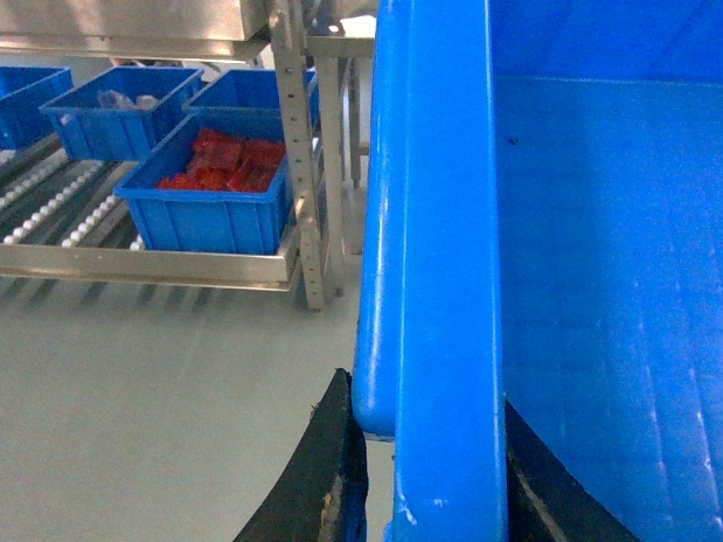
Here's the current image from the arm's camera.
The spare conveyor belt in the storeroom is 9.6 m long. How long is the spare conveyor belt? 9.6 m
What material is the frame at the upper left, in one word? Metal
What's the distance from my viewpoint to the blue box at (210, 194), in cm? Answer in JSON. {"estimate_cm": 107.7}
Roughly how far is the blue box at (210, 194) from point (294, 87) in the actual scene, in cm? Answer in JSON. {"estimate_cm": 30.6}
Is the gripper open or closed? Closed on something blue
closer one? point (475, 445) / point (694, 64)
Answer in JSON. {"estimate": "point (475, 445)"}
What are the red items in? A blue bin
Tell me the distance between the camera and point (1, 213). (in cm) Answer in JSON. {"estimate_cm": 126.8}
